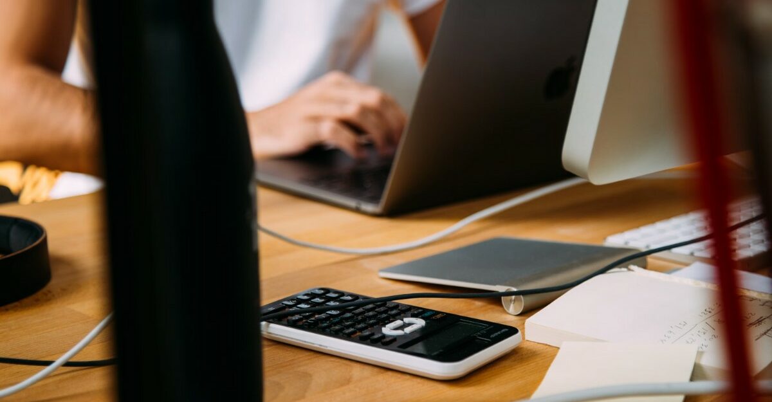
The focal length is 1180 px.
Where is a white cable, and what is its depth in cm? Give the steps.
Pixel: (441, 233)
Opposite edges: (262, 231), (584, 182)
Apparent size = √((584 - 262)² + (231 - 182)²) = 326 px
Real size ≈ 25.0 cm
Distance = focal length × real size / apparent size = 1180 × 25.0 / 326 = 90.5 cm
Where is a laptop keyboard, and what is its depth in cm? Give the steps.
Pixel: (355, 182)
Opposite edges: (303, 182), (385, 181)
Apparent size = √((385 - 303)² + (182 - 181)²) = 82 px
Real size ≈ 7.0 cm
Distance = focal length × real size / apparent size = 1180 × 7.0 / 82 = 100.7 cm
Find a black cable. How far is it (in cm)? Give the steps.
Pixel: (507, 294)
Opposite edges: (264, 318), (762, 217)
Apparent size = √((762 - 264)² + (318 - 217)²) = 508 px
Real size ≈ 31.2 cm
Distance = focal length × real size / apparent size = 1180 × 31.2 / 508 = 72.5 cm
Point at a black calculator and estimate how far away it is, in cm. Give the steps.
Pixel: (390, 334)
Opposite edges: (263, 313), (516, 346)
Apparent size = √((516 - 263)² + (346 - 313)²) = 255 px
Real size ≈ 13.9 cm
Distance = focal length × real size / apparent size = 1180 × 13.9 / 255 = 64.3 cm
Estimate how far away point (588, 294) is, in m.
0.689
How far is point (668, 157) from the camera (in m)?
0.750
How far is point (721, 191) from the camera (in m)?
0.411
